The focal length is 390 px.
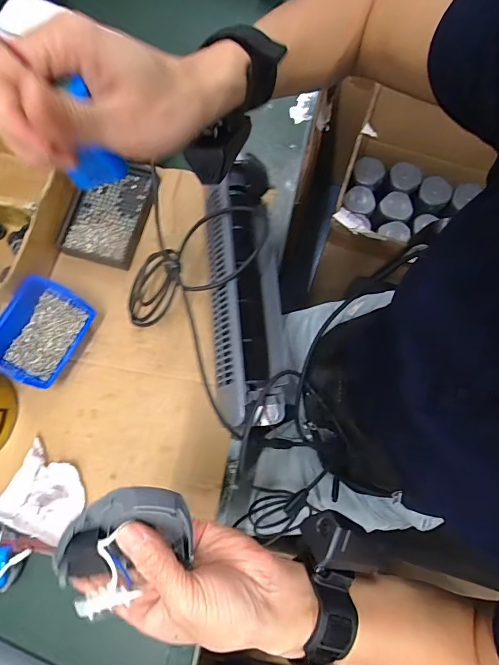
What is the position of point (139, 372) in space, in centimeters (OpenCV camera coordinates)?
(-13.1, 4.8, 46.1)

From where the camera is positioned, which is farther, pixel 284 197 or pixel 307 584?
pixel 284 197

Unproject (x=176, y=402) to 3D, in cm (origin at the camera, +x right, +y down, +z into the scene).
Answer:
(-8.4, 8.0, 44.7)

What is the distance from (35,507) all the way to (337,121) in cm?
103.4

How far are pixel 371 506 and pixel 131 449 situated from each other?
342 millimetres

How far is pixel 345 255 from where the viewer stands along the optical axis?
824mm

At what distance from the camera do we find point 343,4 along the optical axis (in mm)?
311

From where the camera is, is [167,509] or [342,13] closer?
[167,509]

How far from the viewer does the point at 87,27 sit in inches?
6.98

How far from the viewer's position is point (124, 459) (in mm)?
431

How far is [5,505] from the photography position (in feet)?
1.382

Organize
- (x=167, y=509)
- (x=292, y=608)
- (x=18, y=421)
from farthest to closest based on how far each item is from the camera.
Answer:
1. (x=18, y=421)
2. (x=292, y=608)
3. (x=167, y=509)

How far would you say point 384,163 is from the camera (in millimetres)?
985

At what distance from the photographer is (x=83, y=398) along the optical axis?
1.477ft

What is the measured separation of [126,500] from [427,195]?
1.013 meters

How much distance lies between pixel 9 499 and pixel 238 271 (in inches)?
13.76

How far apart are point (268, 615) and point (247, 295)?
27.9 cm

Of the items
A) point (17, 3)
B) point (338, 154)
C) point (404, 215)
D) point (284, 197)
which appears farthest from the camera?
point (338, 154)

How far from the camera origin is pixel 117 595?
23.4 cm

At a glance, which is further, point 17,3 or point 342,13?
point 17,3

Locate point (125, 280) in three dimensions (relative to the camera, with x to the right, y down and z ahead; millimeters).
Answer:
(-157, -65, 492)

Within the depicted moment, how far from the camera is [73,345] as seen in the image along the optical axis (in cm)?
45.8

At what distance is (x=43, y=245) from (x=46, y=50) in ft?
1.129
